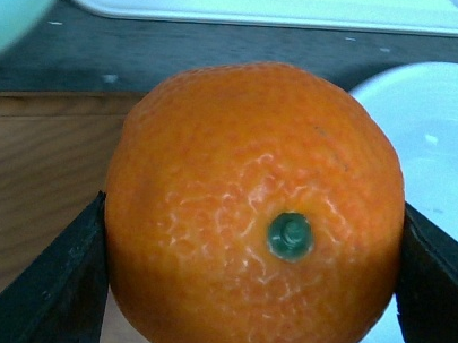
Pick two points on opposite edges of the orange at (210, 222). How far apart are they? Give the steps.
Actual span ~ 5.9 cm
Edges: (105, 222), (403, 222)
Span in the image = 403 - 105 = 298 px
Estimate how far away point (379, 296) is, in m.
0.088
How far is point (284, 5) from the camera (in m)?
0.248
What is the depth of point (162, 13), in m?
0.219
